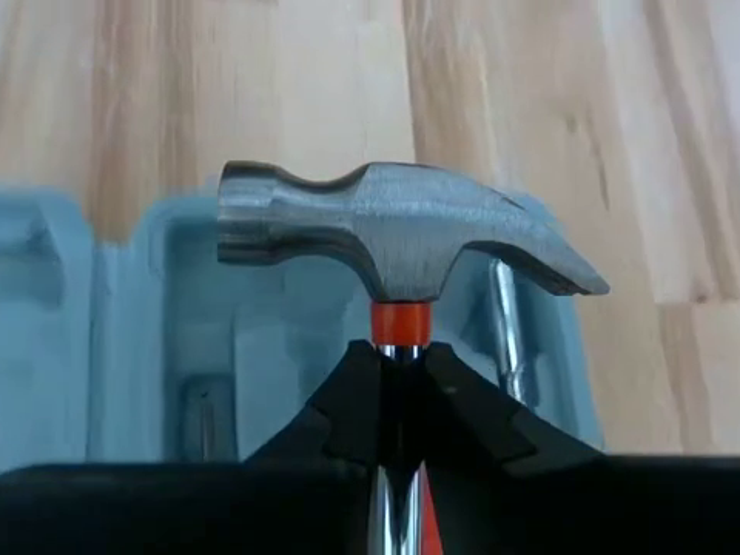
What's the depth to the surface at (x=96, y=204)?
14.4 centimeters
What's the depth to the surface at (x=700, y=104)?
20.9 centimeters
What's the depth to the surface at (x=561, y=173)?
18.4 centimeters
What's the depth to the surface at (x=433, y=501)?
8.2 centimeters
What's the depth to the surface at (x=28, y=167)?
14.2 centimeters
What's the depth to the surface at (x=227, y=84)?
16.3 centimeters
